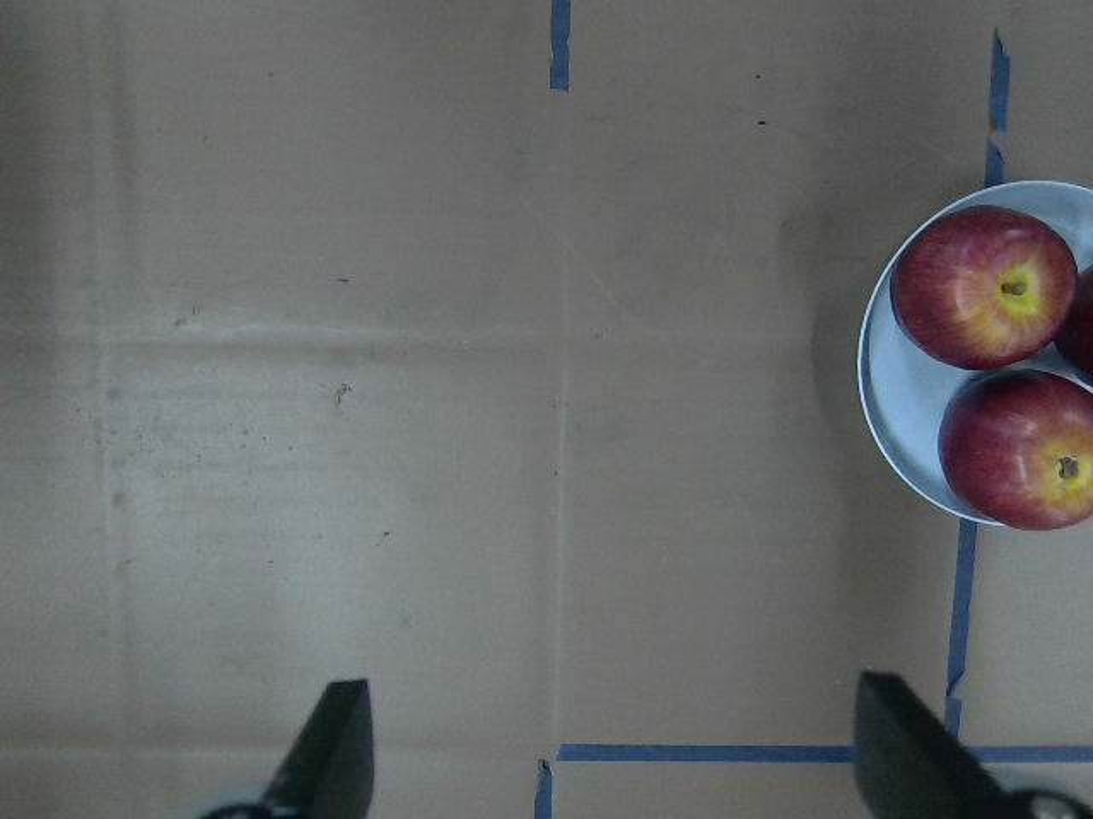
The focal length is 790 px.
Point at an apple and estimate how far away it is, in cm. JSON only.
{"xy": [984, 282], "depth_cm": 36.0}
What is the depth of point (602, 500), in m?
0.445
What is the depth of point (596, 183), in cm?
42.6
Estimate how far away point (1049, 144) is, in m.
0.426
